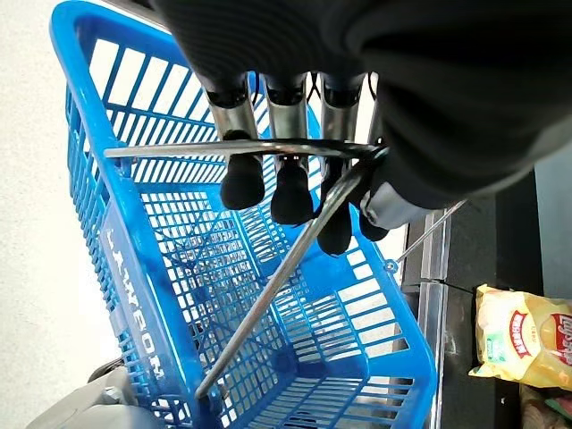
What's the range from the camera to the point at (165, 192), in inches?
Looks like 15.5 in.
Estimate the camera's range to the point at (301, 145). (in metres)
Around 0.111 m.
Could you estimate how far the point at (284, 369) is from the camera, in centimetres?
Approximately 41.7 cm.
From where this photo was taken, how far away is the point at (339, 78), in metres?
0.100 m.
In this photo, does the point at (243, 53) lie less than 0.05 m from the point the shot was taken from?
no
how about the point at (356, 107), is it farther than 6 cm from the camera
yes
